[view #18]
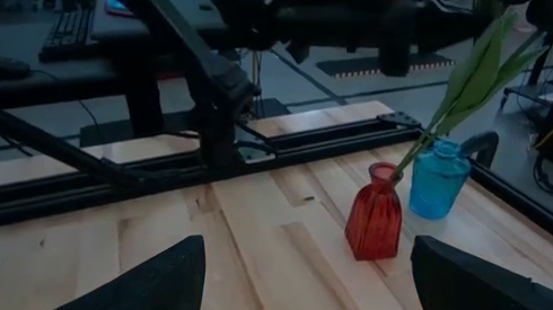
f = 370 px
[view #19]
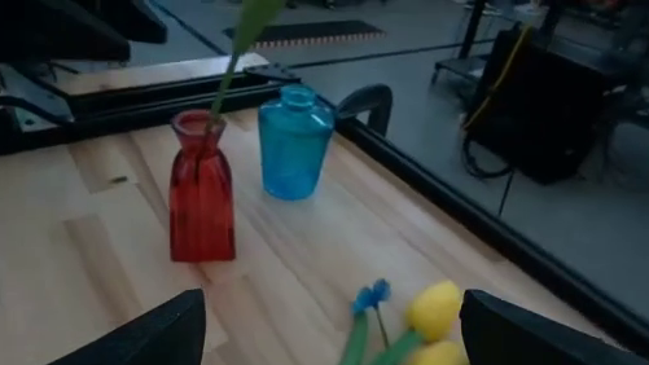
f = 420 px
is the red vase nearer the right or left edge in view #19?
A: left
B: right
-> A
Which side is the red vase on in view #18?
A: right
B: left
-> A
